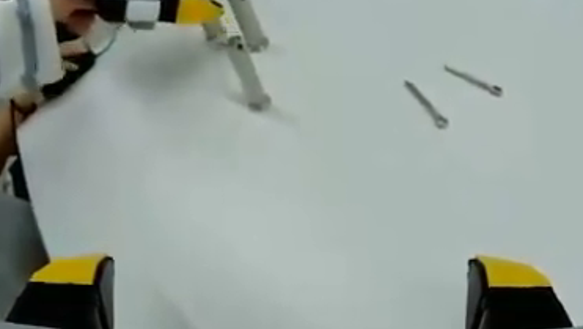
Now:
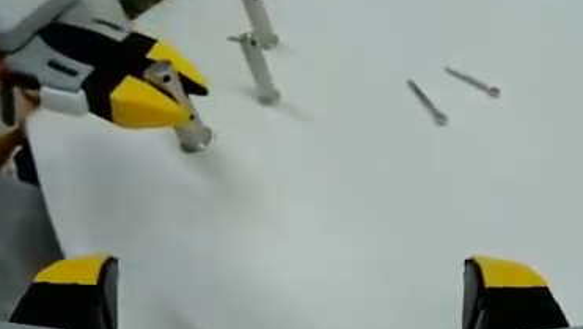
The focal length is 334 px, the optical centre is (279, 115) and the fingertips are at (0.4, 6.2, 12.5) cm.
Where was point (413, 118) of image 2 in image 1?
[410, 119]
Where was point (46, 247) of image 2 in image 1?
[39, 261]
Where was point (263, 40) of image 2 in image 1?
[251, 43]
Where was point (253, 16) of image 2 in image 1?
[241, 18]
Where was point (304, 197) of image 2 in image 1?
[297, 207]
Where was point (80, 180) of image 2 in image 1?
[73, 189]
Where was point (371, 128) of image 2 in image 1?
[366, 132]
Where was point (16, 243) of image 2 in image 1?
[11, 257]
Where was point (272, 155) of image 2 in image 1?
[263, 162]
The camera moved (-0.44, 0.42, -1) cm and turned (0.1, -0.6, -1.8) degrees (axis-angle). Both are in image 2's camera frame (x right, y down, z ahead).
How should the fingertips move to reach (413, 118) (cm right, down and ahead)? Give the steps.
Same point in image 1: (410, 119)
Lens distortion: small
Without the rotation = (410, 119) rotated by (-0.1, 0.6, 1.8) degrees = (414, 124)
Parallax in y = 124 - 118 = 6 px, too small to triangulate
Depth by eye ≈ 22.4 cm
Right of the camera ≈ 9.5 cm
Down from the camera ≈ 0.2 cm
Offset = (right, down, depth) - fingertips = (9.5, 0.2, 22.4) - (0.4, 6.2, 12.5) = (9.1, -6.0, 9.9) cm
Is that point where the fingertips would close? no
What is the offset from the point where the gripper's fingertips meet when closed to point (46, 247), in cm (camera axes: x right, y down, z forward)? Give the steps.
Same point in image 1: (39, 261)
Lens distortion: too large to triangulate
Depth by eye ≈ 23.3 cm
Right of the camera ≈ -21.4 cm
Down from the camera ≈ 12.1 cm
Offset = (right, down, depth) - fingertips = (-21.4, 12.1, 23.3) - (0.4, 6.2, 12.5) = (-21.8, 5.9, 10.8) cm
Is that point where the fingertips would close? no
